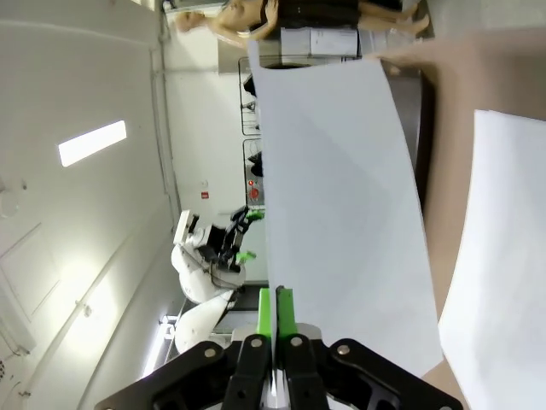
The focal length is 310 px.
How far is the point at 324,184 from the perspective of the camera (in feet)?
0.545

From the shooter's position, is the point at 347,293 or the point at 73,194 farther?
the point at 73,194

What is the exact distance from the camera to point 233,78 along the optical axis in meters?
3.681

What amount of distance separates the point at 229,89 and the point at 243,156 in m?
0.935

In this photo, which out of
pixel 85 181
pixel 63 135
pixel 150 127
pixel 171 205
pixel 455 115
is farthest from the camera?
pixel 171 205

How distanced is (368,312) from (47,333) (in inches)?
88.88

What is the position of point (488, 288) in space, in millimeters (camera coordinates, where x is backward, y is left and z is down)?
(-250, -215, 76)

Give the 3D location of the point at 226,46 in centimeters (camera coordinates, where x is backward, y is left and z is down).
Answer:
(-348.7, 60.5, -209.2)

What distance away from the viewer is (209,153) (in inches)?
163.05

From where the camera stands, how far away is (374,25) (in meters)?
1.606

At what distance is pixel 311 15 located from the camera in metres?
1.557

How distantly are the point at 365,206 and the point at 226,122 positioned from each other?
13.147 ft

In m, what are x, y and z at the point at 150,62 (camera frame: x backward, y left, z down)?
(-3.406, 1.583, -1.907)

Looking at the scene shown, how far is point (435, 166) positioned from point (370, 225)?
10.08 inches

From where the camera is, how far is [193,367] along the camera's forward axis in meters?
0.085

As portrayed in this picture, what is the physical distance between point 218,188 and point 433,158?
13.592 ft

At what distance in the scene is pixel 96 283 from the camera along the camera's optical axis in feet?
7.585

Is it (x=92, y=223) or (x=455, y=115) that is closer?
(x=455, y=115)

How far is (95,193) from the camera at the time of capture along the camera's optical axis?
7.870 ft

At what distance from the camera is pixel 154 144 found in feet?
12.181

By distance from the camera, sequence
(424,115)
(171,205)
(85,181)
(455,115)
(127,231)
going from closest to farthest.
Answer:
1. (455,115)
2. (424,115)
3. (85,181)
4. (127,231)
5. (171,205)

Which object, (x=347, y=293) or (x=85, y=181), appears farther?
(x=85, y=181)

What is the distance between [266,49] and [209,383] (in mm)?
3901
